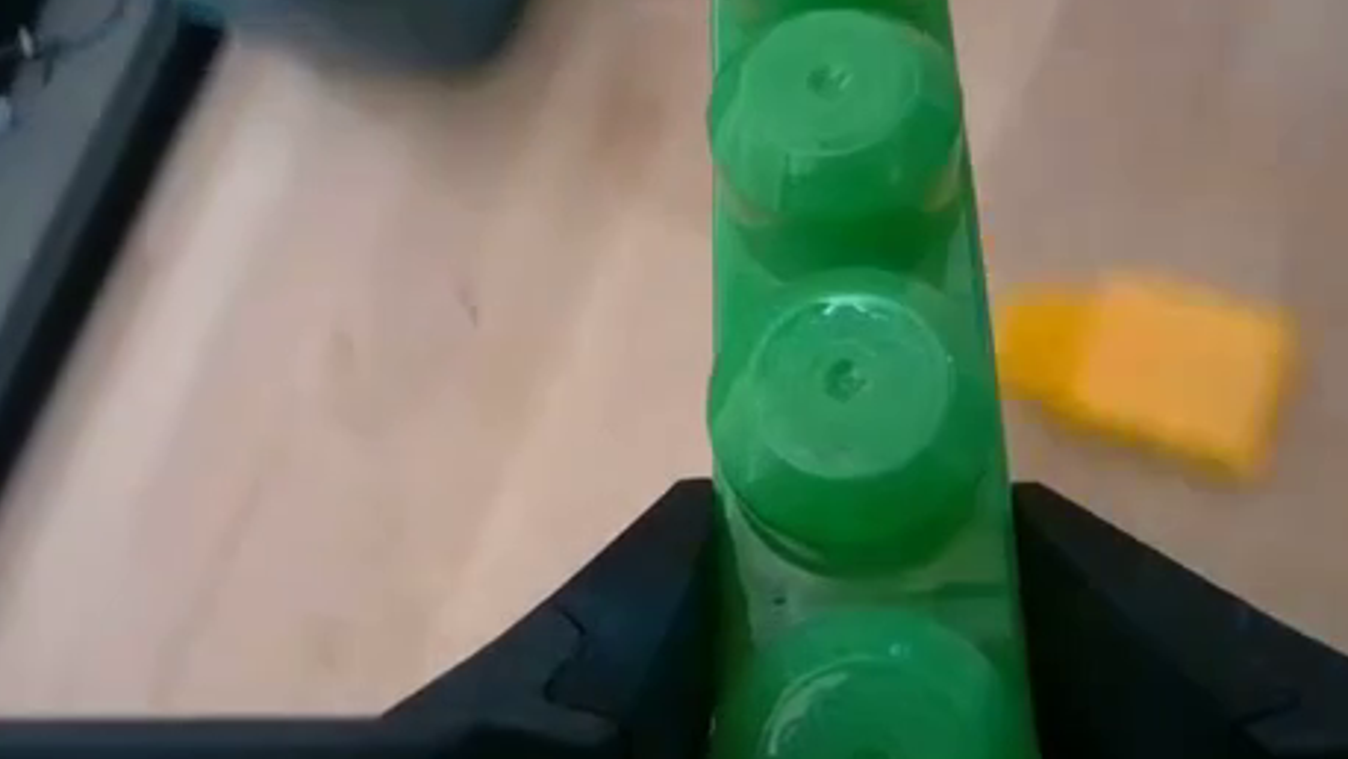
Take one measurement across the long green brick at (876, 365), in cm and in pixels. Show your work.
Real span ≈ 2.6 cm
Edges: (712, 378), (993, 356)
Span in the image = √((993 − 712)² + (378 − 356)²) = 282 px
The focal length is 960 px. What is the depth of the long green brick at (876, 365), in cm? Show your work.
Depth = focal length × real span ÷ span in the image = 960 × 2.6 ÷ 282 = 8.9 cm
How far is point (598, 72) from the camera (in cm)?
29.8
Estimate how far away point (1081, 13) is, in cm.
24.3
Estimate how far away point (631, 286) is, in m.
0.277
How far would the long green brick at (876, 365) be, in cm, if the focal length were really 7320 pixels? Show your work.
Depth = focal length × real span ÷ span in the image = 7320 × 2.6 ÷ 282 = 67.5 cm
